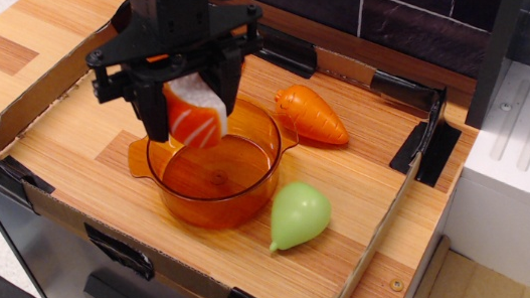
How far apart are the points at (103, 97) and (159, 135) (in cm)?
4.4
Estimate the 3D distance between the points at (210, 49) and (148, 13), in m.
0.046
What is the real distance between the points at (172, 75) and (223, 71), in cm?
2.9
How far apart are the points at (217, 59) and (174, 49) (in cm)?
3.4
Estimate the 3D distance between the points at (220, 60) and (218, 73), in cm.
1.3
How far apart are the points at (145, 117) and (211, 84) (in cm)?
5.1
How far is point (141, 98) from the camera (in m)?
0.327
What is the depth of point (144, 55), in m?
0.317
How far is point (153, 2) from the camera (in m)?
0.304
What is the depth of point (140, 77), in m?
0.325
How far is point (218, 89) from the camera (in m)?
0.364
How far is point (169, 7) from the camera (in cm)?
30.5
